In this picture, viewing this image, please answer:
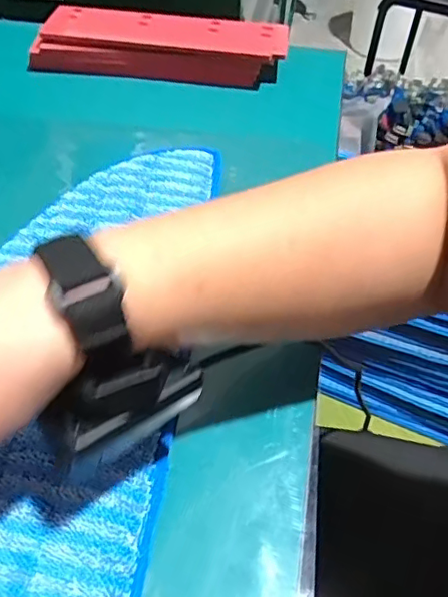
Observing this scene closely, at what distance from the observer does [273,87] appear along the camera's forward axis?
0.569m

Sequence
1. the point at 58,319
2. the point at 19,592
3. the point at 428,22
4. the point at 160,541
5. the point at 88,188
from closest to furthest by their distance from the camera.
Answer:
the point at 58,319 → the point at 19,592 → the point at 160,541 → the point at 88,188 → the point at 428,22

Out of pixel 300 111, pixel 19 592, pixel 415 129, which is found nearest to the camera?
pixel 19 592

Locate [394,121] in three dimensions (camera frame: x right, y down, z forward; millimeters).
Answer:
(399, -413, 1411)

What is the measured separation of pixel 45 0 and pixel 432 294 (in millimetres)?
618

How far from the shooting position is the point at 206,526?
27.7cm

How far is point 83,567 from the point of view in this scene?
0.251 m

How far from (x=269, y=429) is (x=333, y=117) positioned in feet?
1.174

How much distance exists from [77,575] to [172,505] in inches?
2.21

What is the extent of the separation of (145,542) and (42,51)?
486 mm

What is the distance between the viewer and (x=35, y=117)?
21.72 inches

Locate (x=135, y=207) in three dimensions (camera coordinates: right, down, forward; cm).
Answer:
(-6.3, -6.4, 41.8)

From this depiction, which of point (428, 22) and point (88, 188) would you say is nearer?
point (88, 188)

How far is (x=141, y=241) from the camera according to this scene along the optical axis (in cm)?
23.7

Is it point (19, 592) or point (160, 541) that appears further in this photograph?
point (160, 541)

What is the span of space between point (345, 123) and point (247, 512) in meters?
1.181

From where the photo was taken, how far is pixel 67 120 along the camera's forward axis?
0.549m

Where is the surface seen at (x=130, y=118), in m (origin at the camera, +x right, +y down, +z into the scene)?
(-0.088, -0.168, 0.554)

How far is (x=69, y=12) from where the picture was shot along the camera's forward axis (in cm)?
59.8

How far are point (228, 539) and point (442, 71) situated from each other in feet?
8.149

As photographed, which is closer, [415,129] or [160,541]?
[160,541]

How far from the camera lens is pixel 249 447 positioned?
30.9cm

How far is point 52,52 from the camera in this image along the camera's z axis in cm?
57.1
